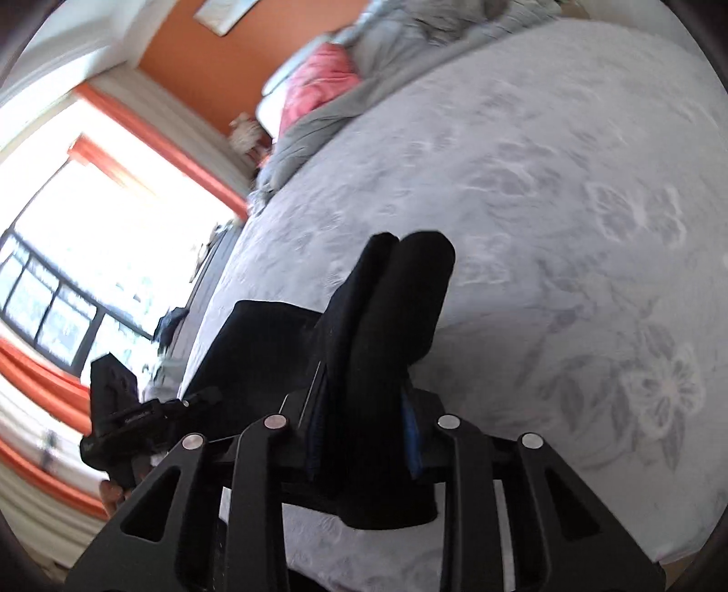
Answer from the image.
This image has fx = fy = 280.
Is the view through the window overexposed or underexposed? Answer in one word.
Overexposed
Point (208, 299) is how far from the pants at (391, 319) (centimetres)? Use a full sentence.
distance from the pants at (391, 319) to point (208, 299) is roughly 189.0 centimeters
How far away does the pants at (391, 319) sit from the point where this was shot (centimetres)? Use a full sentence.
In camera coordinates, the pants at (391, 319) has a depth of 12.0 centimeters.
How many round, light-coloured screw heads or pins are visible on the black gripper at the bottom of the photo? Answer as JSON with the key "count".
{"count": 4}
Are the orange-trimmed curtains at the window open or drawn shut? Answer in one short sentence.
The curtains are open.
